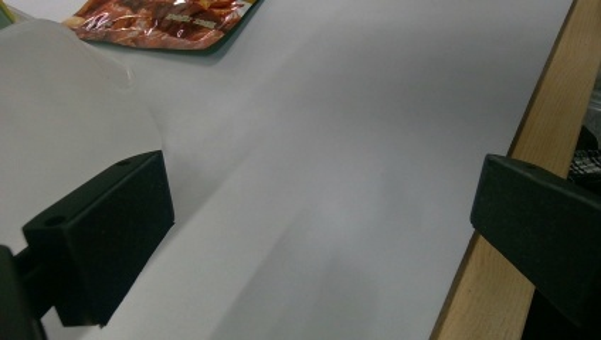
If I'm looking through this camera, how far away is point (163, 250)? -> 5.8 inches from the camera.
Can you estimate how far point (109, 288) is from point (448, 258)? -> approx 5.1 inches
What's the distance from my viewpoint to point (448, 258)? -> The depth is 5.4 inches.
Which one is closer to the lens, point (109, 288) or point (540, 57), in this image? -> Point (109, 288) is nearer.
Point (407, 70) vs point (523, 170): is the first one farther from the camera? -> Yes.
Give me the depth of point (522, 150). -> Point (522, 150) sits about 7.0 inches away.
